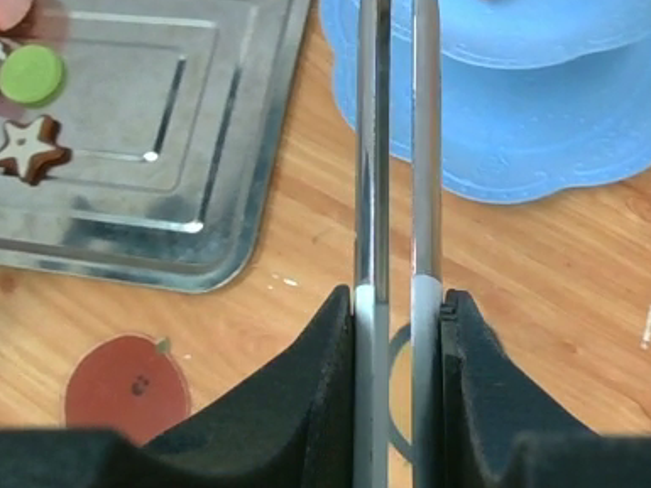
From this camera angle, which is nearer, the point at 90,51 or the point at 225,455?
the point at 225,455

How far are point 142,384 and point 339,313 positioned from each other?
14.90 inches

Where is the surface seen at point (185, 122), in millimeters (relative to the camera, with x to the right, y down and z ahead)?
(-94, -85, 520)

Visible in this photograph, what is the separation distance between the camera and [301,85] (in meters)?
0.50

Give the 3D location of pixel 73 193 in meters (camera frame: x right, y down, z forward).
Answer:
(-0.169, -0.035, 0.528)

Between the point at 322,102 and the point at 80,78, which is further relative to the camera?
the point at 80,78

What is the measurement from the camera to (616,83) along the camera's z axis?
1.440 ft

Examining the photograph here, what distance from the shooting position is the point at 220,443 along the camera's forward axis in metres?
0.08

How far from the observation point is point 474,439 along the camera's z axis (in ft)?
0.23

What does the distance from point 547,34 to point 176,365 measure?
0.30 meters

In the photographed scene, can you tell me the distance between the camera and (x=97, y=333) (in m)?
0.50

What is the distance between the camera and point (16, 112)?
0.56 metres

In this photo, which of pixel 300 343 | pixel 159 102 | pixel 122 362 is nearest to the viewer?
pixel 300 343

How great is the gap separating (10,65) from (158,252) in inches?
7.41

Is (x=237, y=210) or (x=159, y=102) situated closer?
(x=237, y=210)

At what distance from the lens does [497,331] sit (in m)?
0.42

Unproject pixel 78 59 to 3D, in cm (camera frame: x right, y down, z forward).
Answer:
(-17.7, -13.5, 55.7)

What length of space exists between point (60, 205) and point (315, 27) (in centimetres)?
21.4

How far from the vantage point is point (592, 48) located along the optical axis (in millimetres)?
333

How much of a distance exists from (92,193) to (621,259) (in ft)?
1.16

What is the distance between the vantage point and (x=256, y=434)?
7.8 cm

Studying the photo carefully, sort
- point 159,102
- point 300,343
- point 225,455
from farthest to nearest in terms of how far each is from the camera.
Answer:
point 159,102
point 300,343
point 225,455

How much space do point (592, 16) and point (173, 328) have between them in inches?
12.39
